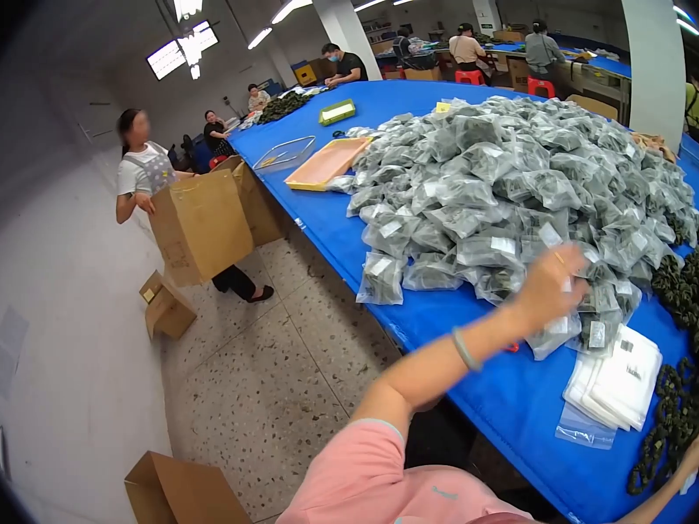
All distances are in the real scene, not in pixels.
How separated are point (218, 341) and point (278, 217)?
115.3cm

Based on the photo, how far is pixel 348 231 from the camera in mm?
816

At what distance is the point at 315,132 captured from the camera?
1.60 meters

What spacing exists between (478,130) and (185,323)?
92.83 inches

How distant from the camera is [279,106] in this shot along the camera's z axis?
2630 mm

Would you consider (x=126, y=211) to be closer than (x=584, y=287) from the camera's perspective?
No

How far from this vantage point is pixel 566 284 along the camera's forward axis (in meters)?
0.37

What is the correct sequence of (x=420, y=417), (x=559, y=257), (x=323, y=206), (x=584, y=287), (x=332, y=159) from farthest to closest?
(x=332, y=159), (x=323, y=206), (x=420, y=417), (x=584, y=287), (x=559, y=257)

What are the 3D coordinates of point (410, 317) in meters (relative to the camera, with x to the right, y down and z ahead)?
(0.126, 0.115, 0.538)

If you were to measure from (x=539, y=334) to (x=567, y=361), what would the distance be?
94 mm

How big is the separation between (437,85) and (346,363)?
205.2cm

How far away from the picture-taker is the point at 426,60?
3.02 metres

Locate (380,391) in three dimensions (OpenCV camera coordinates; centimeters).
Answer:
(4.0, 17.0, 32.2)

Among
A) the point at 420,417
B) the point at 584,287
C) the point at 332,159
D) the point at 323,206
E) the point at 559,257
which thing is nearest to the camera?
the point at 559,257

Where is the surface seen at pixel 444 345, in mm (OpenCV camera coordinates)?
(128, 113, 336)

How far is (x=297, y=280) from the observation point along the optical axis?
190.3cm

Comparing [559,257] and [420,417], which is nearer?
[559,257]

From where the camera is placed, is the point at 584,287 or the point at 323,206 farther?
the point at 323,206

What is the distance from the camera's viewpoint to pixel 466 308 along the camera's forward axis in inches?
19.59

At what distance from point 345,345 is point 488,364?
3.544ft

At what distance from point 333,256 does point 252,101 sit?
538.5 centimetres

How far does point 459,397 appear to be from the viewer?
395 millimetres

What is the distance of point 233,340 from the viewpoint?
178.2cm
